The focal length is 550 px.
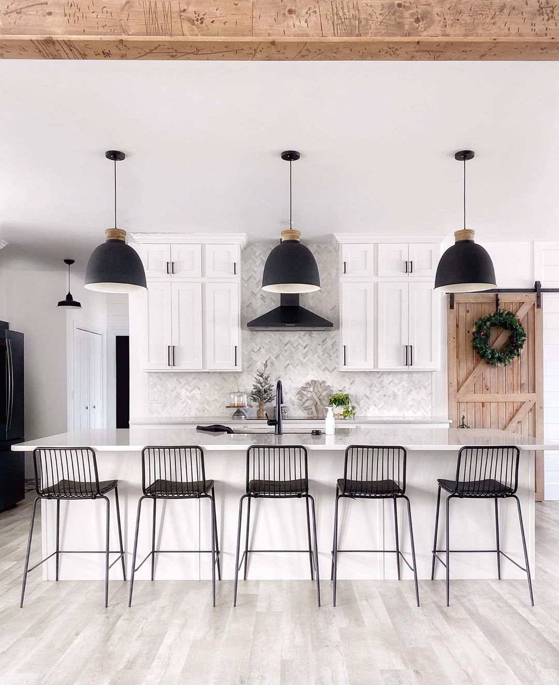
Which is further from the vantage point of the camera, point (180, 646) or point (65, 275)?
point (65, 275)

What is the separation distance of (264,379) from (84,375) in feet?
10.7

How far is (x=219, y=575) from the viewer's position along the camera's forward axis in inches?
145

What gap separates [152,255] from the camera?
5.77 m

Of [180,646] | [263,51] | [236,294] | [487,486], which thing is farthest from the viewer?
[236,294]

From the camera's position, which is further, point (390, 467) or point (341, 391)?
point (341, 391)

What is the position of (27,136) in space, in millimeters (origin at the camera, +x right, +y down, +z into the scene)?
(-1544, -1261, 3344)

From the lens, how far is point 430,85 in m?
2.75

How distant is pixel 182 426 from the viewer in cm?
557

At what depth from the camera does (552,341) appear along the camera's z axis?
616 centimetres

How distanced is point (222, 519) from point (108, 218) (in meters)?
2.98

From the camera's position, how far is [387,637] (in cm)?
286

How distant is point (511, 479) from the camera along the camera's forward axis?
3449 millimetres

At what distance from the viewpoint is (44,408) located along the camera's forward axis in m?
7.39

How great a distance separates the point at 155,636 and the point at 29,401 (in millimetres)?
5317

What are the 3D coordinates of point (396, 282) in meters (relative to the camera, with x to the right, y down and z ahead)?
(1.24, -0.63, 5.79)

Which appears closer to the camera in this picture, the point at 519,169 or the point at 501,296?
the point at 519,169

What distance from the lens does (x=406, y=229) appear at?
18.4 feet

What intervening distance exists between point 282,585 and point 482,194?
339 cm

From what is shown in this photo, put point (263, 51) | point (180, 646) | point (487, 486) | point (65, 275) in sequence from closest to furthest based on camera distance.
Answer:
point (263, 51)
point (180, 646)
point (487, 486)
point (65, 275)

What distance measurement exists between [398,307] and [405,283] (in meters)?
0.27

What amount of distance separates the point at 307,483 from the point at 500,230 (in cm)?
369

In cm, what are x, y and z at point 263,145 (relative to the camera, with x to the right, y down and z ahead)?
(-10, -126, 350)
